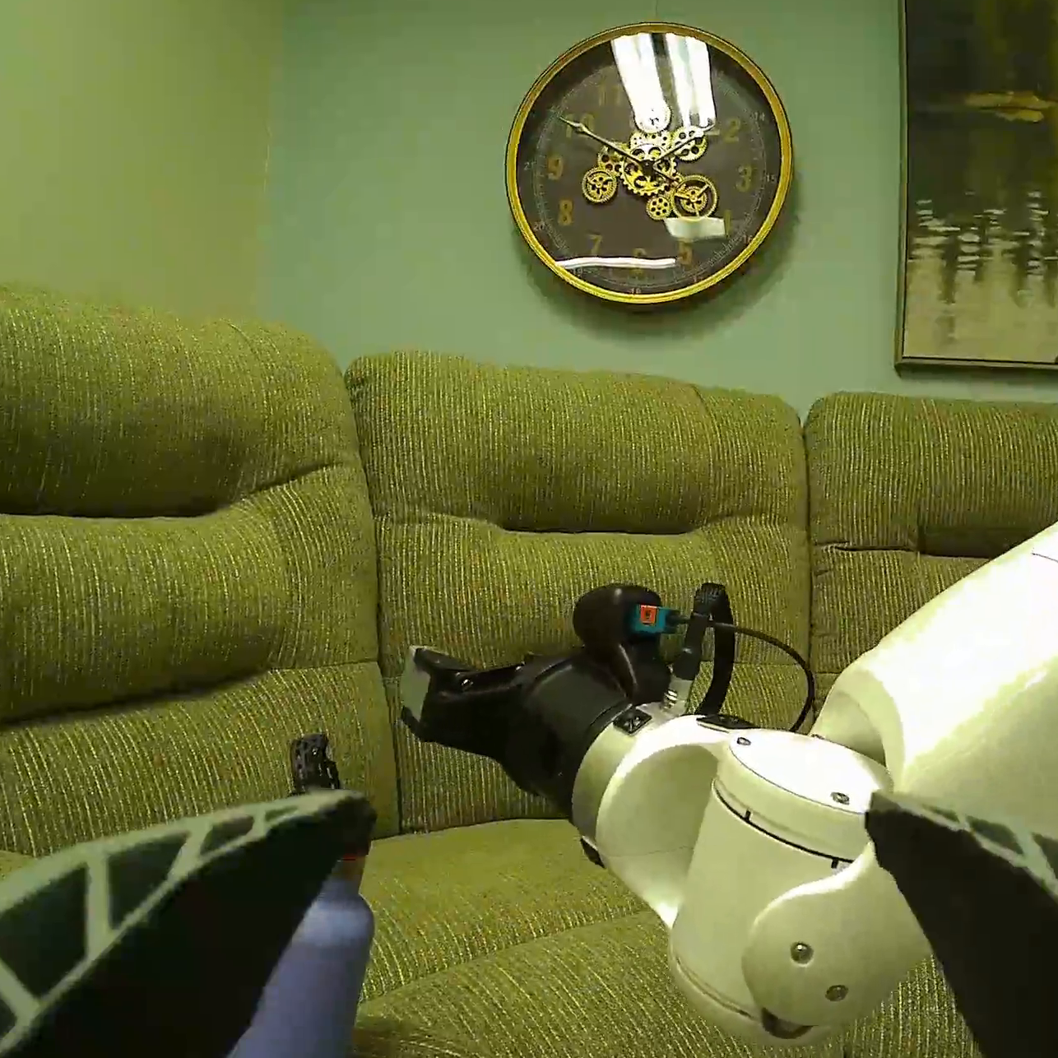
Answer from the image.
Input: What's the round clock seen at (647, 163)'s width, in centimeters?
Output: 59.4 centimeters
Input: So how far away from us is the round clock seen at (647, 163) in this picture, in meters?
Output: 1.620 meters
